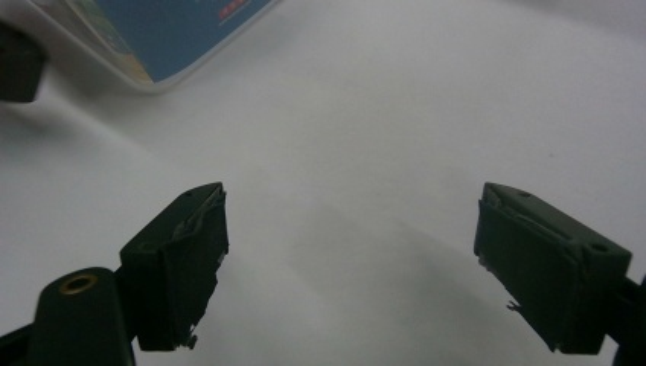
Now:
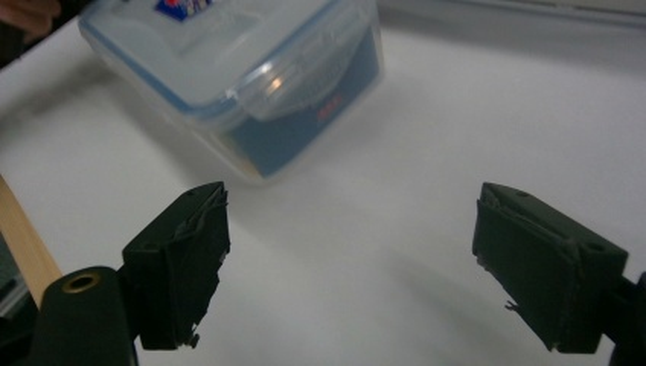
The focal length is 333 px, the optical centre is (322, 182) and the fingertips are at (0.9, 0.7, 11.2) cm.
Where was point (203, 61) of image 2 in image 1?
out of view
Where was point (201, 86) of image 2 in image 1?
out of view
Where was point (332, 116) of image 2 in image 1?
[238, 19]
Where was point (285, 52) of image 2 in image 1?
out of view
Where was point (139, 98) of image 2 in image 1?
out of view
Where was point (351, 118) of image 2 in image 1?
[260, 26]
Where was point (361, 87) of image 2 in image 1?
out of view
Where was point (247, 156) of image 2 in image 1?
[133, 53]
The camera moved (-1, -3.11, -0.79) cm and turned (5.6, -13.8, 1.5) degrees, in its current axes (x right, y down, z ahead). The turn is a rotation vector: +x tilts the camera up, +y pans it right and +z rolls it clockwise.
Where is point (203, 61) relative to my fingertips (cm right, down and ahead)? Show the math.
In image 1: out of view, so can't triangulate
Depth by eye ≈ 15.7 cm
Right of the camera = (x - centre x) · depth / focal length = (203 - 322) · 15.7 / 333 = -5.6 cm
Down from the camera = (y - centre y) · depth / focal length = (61 - 182) · 15.7 / 333 = -5.7 cm
Offset = (right, down, depth) - fingertips = (-5.6, -5.7, 15.7) - (0.9, 0.7, 11.2) = (-6.5, -6.4, 4.5) cm
Would the fingertips close on that exact spot? no
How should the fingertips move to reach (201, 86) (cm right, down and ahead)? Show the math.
In image 1: out of view, so can't triangulate
Depth by eye ≈ 14.8 cm
Right of the camera = (x - centre x) · depth / focal length = (201 - 322) · 14.8 / 333 = -5.4 cm
Down from the camera = (y - centre y) · depth / focal length = (86 - 182) · 14.8 / 333 = -4.3 cm
Offset = (right, down, depth) - fingertips = (-5.4, -4.3, 14.8) - (0.9, 0.7, 11.2) = (-6.3, -5.0, 3.6) cm
Would the fingertips close on that exact spot? no
